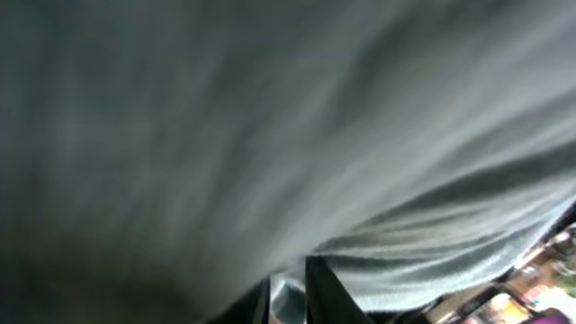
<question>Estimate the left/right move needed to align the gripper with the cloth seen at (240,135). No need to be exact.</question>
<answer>Estimate: 1 cm left.</answer>
